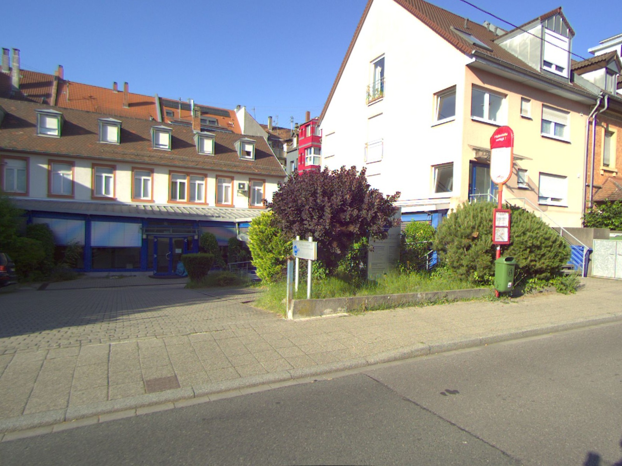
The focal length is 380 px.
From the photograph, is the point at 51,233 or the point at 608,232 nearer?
the point at 608,232

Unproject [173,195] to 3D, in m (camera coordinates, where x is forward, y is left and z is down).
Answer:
(26.74, 9.36, -2.48)

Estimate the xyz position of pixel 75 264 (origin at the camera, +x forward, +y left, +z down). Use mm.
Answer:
(23845, 14100, 1812)

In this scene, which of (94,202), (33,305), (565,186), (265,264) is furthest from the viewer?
(94,202)

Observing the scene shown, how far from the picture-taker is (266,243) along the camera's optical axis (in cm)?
1427

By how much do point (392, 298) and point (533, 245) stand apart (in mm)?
4042

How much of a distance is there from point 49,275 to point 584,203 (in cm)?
2604

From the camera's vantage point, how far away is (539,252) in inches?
345

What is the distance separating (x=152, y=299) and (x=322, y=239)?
480 centimetres

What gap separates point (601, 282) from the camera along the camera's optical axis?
34.1ft

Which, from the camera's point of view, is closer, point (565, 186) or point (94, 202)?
point (565, 186)

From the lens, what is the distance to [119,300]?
9.80 meters

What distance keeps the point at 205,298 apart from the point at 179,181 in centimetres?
1919

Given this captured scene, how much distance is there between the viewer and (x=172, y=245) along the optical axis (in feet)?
86.1

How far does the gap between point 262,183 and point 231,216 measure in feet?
21.3

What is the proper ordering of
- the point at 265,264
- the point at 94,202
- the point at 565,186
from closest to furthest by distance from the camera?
the point at 265,264 → the point at 565,186 → the point at 94,202

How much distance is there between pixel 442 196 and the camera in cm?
1441

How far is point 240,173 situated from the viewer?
28124 mm

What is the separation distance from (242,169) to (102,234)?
33.2 ft

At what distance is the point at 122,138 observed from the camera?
26.0 metres

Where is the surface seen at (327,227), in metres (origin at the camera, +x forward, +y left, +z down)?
(7.70, -0.35, -0.11)

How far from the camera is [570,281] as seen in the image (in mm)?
9338

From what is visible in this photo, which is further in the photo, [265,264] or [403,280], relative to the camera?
[265,264]
